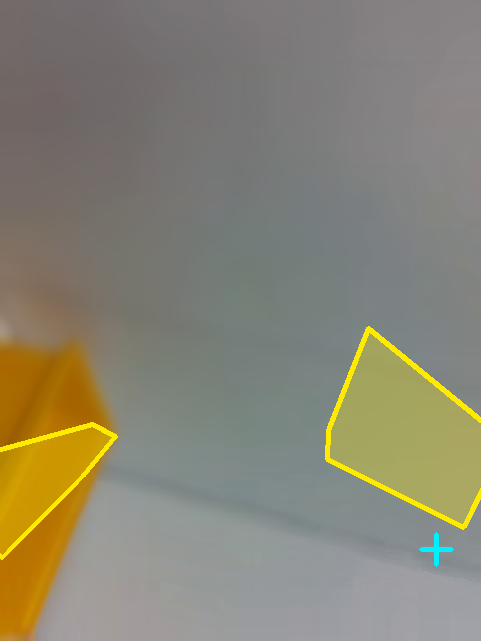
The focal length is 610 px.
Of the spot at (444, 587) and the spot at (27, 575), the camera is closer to the spot at (27, 575).
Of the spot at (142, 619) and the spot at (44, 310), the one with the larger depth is the spot at (142, 619).
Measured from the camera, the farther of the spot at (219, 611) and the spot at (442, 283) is the spot at (219, 611).
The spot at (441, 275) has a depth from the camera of 429 mm.
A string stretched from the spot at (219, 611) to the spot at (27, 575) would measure 262 mm.
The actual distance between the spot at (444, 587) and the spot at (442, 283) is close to 479 mm.
